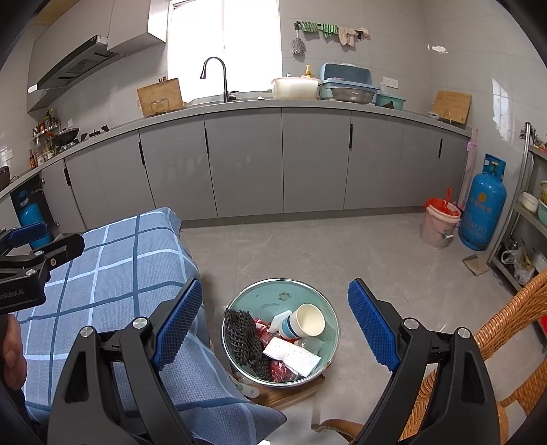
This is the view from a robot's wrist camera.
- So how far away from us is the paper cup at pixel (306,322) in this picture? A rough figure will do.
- around 0.39 metres
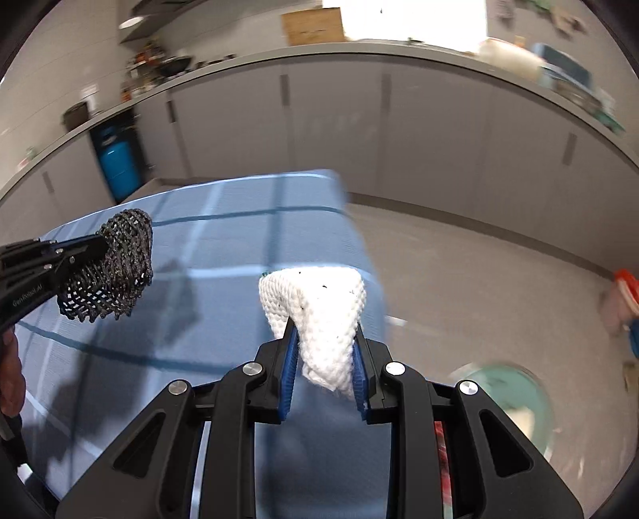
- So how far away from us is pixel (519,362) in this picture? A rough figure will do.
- around 0.58 metres
